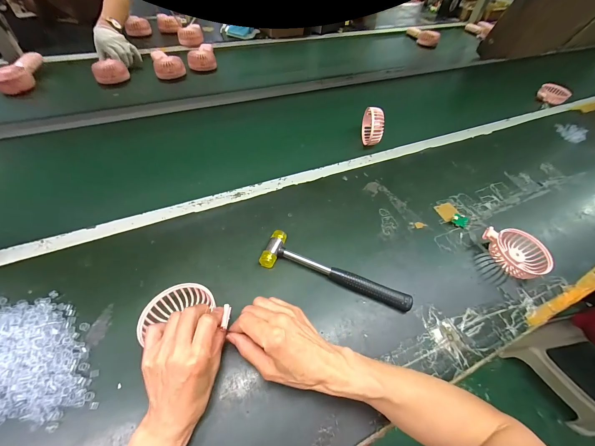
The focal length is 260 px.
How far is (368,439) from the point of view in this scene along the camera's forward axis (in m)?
0.301

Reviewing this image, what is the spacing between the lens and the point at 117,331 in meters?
0.339

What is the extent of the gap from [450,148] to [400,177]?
0.616ft

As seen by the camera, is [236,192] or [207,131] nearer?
[236,192]

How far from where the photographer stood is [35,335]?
0.313 metres

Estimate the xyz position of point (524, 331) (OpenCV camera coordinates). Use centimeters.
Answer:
(34.9, 16.6, 39.2)

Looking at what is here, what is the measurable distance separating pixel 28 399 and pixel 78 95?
0.997m

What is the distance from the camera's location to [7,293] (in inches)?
13.75

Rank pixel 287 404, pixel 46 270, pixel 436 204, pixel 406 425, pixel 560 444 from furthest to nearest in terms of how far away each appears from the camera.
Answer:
pixel 560 444, pixel 436 204, pixel 46 270, pixel 287 404, pixel 406 425

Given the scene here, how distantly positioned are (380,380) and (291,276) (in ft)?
0.594

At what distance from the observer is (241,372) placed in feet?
1.065

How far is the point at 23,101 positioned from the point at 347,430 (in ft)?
3.866

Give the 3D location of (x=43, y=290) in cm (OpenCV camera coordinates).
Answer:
(-35.5, 9.4, 35.7)

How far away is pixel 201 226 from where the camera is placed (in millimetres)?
444

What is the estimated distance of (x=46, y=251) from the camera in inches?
15.78

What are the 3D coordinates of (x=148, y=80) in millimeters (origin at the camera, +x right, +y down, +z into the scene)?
(-457, -438, 785)

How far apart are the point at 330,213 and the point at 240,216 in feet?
0.556

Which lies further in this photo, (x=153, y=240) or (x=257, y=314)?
(x=153, y=240)

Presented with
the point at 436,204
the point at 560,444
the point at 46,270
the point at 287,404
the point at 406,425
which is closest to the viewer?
the point at 406,425

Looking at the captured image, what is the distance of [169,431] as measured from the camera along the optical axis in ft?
0.833

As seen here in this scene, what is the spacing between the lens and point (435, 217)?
512mm

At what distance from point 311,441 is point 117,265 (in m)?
0.354

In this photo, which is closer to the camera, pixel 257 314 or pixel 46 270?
pixel 257 314
